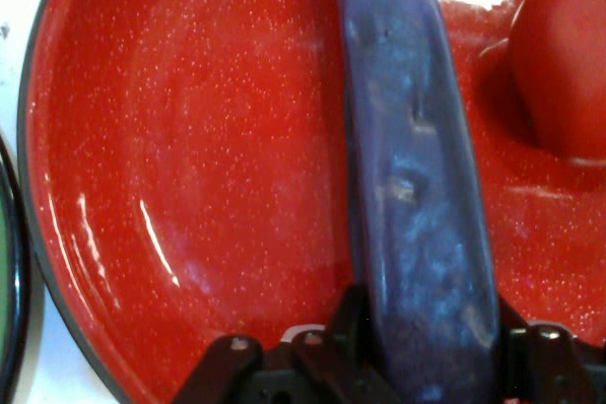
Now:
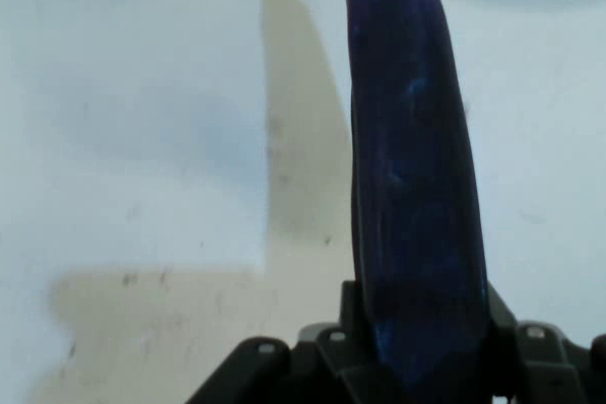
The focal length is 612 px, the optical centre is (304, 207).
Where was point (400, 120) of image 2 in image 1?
moved
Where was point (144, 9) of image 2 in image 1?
out of view
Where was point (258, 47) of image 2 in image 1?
out of view
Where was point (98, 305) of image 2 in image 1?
out of view
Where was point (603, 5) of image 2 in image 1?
out of view
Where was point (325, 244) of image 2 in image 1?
out of view
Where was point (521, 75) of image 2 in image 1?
out of view
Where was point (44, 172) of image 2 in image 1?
out of view
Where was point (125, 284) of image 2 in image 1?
out of view
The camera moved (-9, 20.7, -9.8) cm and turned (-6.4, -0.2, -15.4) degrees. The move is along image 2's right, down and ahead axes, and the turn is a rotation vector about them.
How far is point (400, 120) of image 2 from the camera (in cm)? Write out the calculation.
In image 1: it moved, so can't triangulate
Estimated depth ≈ 15.4 cm
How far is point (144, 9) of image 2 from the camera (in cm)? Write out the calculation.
In image 1: out of view, so can't triangulate
Estimated depth ≈ 28.9 cm
